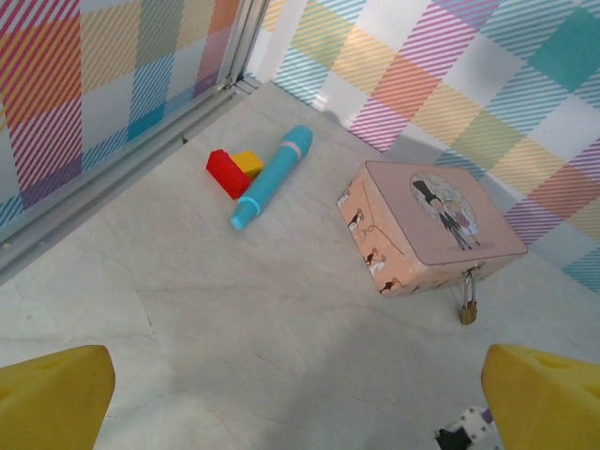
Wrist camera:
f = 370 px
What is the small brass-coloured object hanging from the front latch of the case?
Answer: It is a padlock.
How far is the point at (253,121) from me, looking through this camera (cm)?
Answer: about 61.6 cm
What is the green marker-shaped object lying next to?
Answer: The marker-shaped object is blue, not green, and it lies next to a red and a yellow block.
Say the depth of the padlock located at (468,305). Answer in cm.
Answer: about 52.1 cm
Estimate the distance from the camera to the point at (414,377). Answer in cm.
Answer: about 43.6 cm
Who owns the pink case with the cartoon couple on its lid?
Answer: The photo can't tell.
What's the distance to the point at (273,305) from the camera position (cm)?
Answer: about 41.9 cm
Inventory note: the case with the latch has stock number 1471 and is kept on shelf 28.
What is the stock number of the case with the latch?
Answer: 1471
